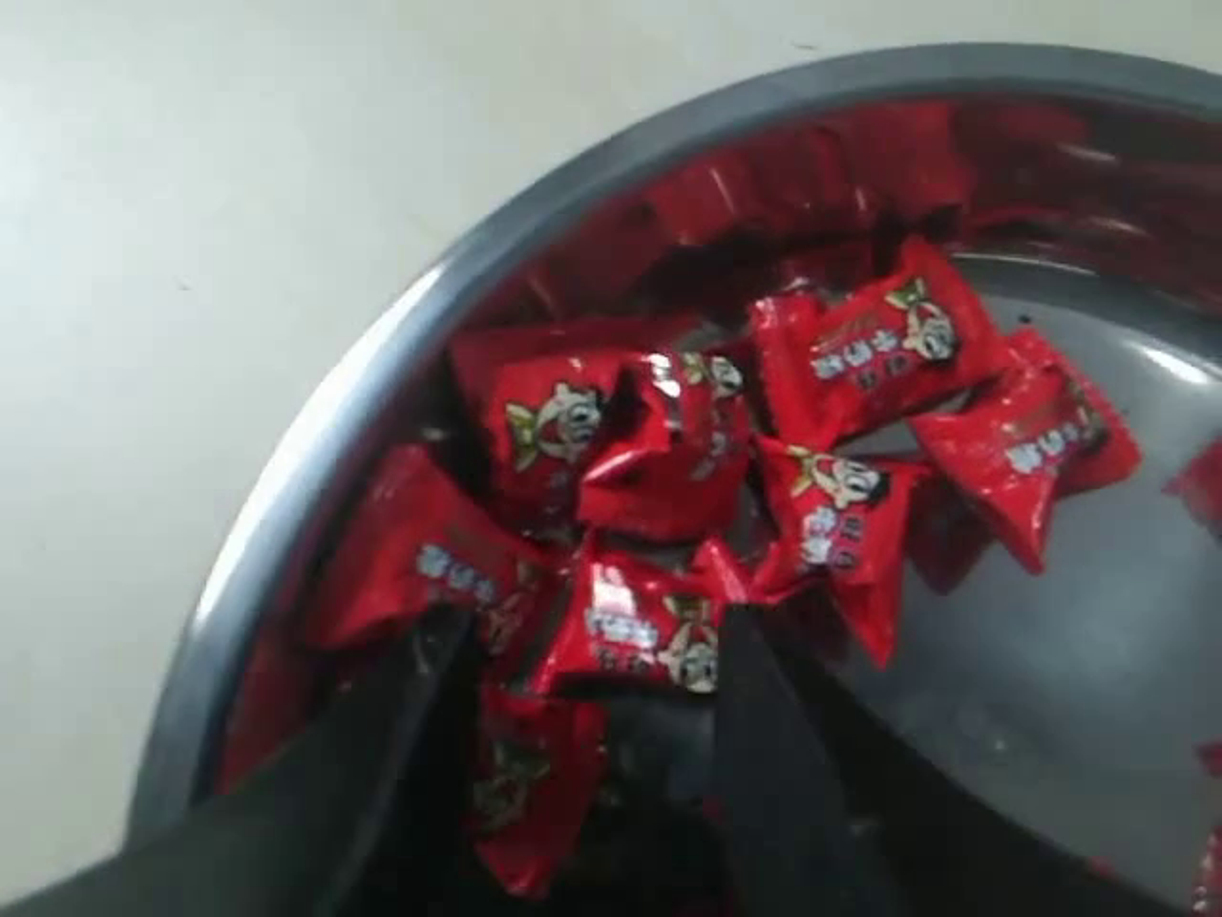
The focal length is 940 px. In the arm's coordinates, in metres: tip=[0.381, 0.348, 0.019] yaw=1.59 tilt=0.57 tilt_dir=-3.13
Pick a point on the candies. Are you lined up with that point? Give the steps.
Candies: at (841, 362)
Going straight down, the gripper lands at: (601, 665)
Error right in the image: about 0.039 m
Error up in the image: about 0.048 m
Image right, in the arm's axes = (cos(yaw), sin(yaw)) = (cos(1.59), sin(1.59)) = (-0.019, 1.000)
Image up, in the arm's axes = (-sin(yaw), cos(yaw)) = (-1.000, -0.019)
Move = error right * image right + error up * image up = 0.039 * (-0.019, 1.000) + 0.048 * (-1.000, -0.019) = (-0.049, 0.038) m
Goal = tip + move = (0.381, 0.348) + (-0.049, 0.038) = (0.332, 0.386) m
Distance to move = sqrt((-0.049)^2 + 0.038^2) = 0.062 m
Lined up (within 0.02 m)? 0.062 >= 0.02, so no
